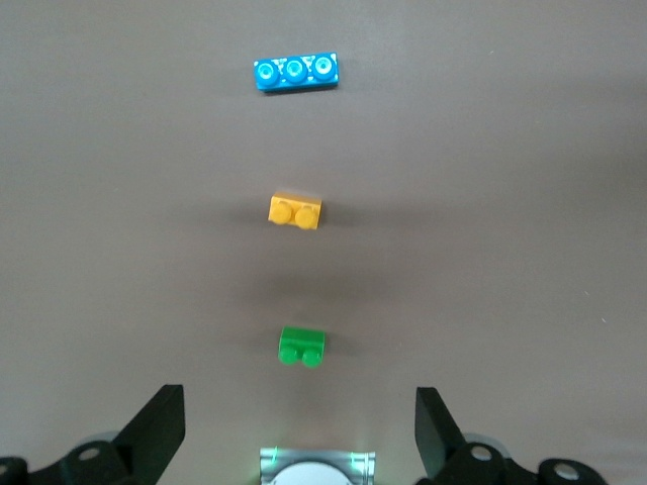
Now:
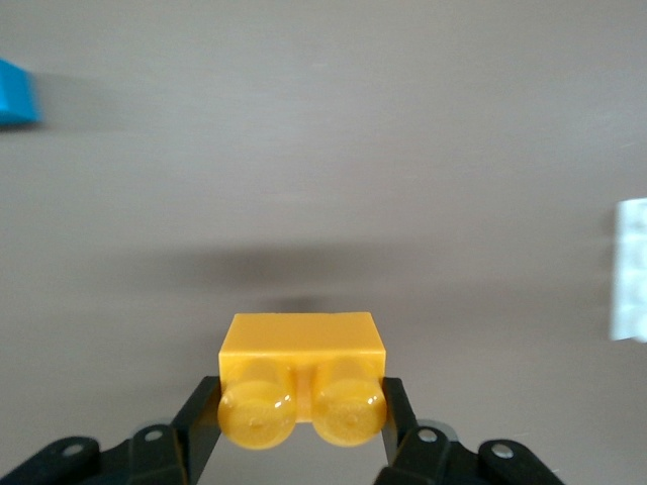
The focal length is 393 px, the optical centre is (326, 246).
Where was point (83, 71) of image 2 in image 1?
[366, 54]
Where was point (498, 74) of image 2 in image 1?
[614, 50]
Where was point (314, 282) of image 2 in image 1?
[475, 180]
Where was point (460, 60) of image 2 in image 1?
[588, 42]
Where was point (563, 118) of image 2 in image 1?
out of view
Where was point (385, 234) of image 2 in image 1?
[522, 154]
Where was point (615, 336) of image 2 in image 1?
out of view
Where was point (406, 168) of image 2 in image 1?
[541, 112]
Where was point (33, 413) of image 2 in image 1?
[317, 241]
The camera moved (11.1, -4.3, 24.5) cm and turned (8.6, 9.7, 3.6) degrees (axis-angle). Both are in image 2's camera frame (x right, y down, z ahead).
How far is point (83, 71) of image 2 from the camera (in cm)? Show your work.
Match in image 1: (366, 54)
Lens distortion: small
Corrected for the turn = (366, 54) rotated by (-8.6, -9.7, -3.6) degrees = (289, 123)
Shift in x = 289 − 83 = 206 px
Pixels from centre = 289 − 326 = -37 px
Depth = (focal length × move right − pixels from centre × move ahead) / shift = (393 × 11.1 − (-37) × 24.5) / 206 = (4362.3 − (-906.5)) / 206 = 5268.8 / 206 = 25.6 cm
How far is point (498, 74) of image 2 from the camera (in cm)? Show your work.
Match in image 1: (614, 50)
Lens distortion: small
Corrected for the turn = (614, 50) rotated by (-8.6, -9.7, -3.6) degrees = (500, 120)
Shift in y = 120 − 74 = 46 px
Pixels from centre = 120 − 246 = -126 px
Depth = (focal length × move down − pixels from centre × move ahead) / shift = (393 × (-4.3) − (-126) × 24.5) / 46 = (-1689.9 − (-3087)) / 46 = 1397.1 / 46 = 30.4 cm
